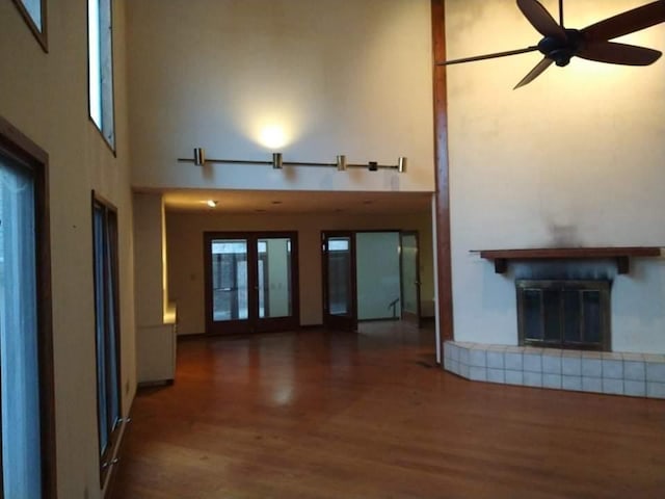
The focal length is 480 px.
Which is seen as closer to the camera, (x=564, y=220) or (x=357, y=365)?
(x=564, y=220)

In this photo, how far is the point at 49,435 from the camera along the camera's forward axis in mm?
1698

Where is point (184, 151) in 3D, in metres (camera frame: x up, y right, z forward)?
(1.04, -1.57, 5.05)

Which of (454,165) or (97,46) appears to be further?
(454,165)

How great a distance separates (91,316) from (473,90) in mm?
4715

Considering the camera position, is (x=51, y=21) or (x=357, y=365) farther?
(x=357, y=365)

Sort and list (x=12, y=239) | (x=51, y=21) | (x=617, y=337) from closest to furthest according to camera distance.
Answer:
(x=12, y=239), (x=51, y=21), (x=617, y=337)

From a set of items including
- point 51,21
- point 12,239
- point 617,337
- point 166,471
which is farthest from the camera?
point 617,337

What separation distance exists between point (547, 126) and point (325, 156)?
2456 mm

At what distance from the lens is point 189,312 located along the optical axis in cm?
840

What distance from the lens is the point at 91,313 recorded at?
2615mm

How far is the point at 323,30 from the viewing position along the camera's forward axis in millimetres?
5508

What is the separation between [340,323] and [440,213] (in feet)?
12.6

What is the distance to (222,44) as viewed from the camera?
5.19 meters

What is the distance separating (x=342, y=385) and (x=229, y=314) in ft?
12.8

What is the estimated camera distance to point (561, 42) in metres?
3.16

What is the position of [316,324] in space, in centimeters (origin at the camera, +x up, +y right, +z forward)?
(-145, -31, 920)

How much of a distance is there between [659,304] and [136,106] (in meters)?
5.66

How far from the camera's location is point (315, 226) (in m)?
9.18

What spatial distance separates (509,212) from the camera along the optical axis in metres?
5.41

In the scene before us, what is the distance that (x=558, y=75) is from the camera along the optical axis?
17.0 ft

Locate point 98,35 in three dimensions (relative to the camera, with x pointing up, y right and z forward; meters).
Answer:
(1.62, -1.77, 3.62)

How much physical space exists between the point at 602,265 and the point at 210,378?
4.55 m
